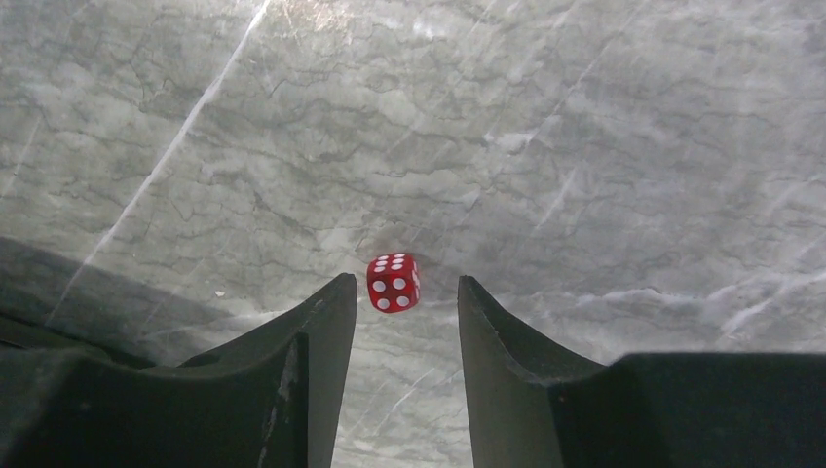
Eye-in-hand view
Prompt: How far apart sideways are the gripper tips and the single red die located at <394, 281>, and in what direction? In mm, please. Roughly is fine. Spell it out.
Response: Left by four millimetres

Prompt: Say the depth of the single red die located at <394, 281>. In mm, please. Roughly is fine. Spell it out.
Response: One hundred fifty-four millimetres

